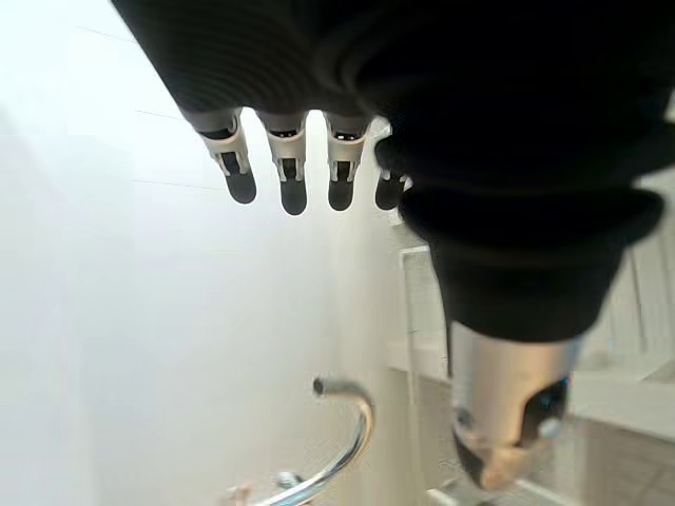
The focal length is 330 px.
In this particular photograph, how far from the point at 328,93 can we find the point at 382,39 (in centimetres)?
3.9

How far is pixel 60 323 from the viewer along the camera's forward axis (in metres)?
0.530

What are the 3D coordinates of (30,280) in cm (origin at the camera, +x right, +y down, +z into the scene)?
(-49.1, 1.4, 51.3)

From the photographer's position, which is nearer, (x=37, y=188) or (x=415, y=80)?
(x=415, y=80)

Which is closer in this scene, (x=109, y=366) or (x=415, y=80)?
(x=415, y=80)

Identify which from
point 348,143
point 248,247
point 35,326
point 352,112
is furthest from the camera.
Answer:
point 248,247

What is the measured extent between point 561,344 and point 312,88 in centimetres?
8.1

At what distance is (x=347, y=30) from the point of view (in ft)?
0.165

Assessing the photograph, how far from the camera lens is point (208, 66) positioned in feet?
0.226

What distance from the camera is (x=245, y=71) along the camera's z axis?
0.072m

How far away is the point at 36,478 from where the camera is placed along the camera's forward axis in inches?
18.98

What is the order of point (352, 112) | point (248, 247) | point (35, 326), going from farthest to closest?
point (248, 247) → point (35, 326) → point (352, 112)

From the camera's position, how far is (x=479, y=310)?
0.229 ft

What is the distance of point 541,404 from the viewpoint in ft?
0.259

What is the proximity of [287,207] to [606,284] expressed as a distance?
7.29 inches

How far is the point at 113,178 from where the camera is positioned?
592 millimetres

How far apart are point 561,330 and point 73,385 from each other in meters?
0.686

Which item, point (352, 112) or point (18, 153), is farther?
point (18, 153)

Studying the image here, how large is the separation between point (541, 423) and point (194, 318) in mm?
649

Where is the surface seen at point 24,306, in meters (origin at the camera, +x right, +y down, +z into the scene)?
(-0.492, 0.053, 0.505)

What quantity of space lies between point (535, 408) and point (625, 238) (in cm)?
4.5

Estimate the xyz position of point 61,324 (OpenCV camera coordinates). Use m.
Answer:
(-0.456, 0.084, 0.531)

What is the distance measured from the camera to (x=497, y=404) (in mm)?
81
